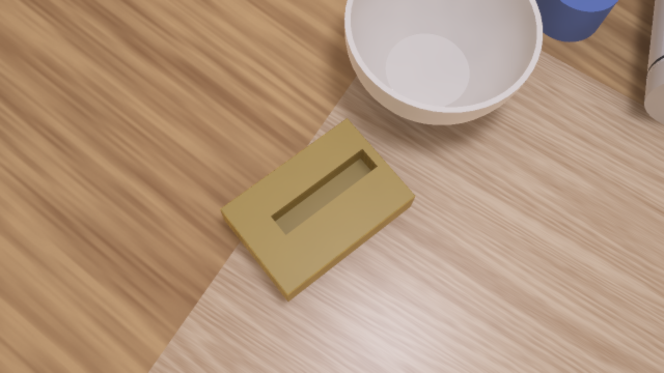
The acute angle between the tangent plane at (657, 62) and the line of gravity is 7°.
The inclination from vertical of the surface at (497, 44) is 33°.
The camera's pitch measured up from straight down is 20°.
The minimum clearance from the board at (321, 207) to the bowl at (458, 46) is 0.7 inches.
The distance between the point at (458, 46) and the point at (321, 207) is 5.2 inches.
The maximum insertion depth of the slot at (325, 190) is 0.5 inches.
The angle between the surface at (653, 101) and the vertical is 0°.
